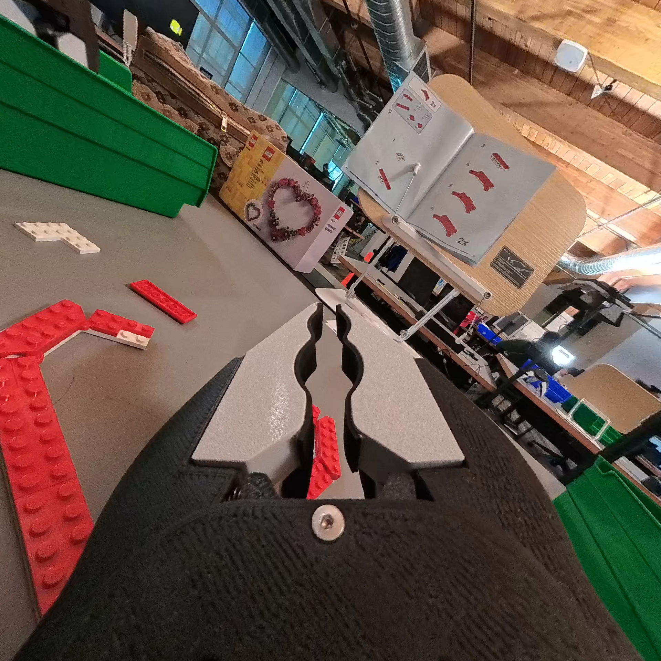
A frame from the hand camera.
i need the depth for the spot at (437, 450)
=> 0.066 m
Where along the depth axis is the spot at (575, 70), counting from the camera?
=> 2.468 m
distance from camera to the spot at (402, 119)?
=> 0.404 m
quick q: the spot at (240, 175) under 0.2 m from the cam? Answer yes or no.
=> no
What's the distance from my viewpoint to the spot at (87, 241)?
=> 0.216 m
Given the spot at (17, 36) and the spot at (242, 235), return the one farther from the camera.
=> the spot at (242, 235)
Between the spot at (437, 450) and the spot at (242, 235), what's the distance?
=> 0.479 m
